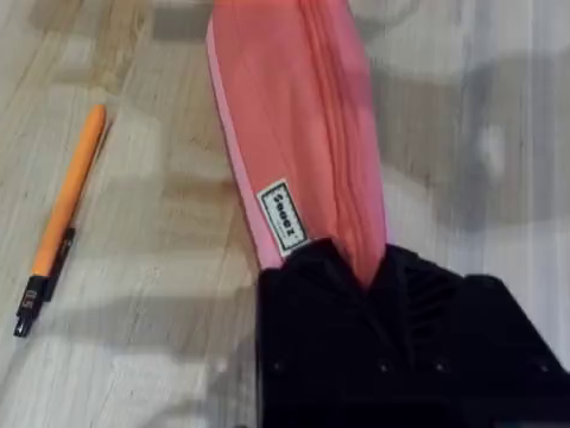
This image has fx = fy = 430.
Question: how far away is the bag @ (296, 119) from the camera in this shot
Answer: Looks like 0.205m.

Question: how far away is the spot at (543, 308) from the camera in this shot
Answer: Looks like 0.279m.

Question: how far away is the spot at (282, 64) from the camera in this shot
Answer: Looks like 0.210m.

Question: how far away is the spot at (529, 262) from the camera in this shot
Answer: Looks like 0.287m.

Question: how far away is the spot at (12, 205) from the camera in this shot
Answer: Looks like 0.246m.

Question: how far away is the spot at (4, 340) from the camera in this shot
Answer: Looks like 0.223m.

Question: So how far away from us is the spot at (314, 63) in this picture?
Answer: About 0.203m.

Question: What distance separates the spot at (358, 158) from the camera?
Answer: The spot at (358, 158) sits about 0.193m away.

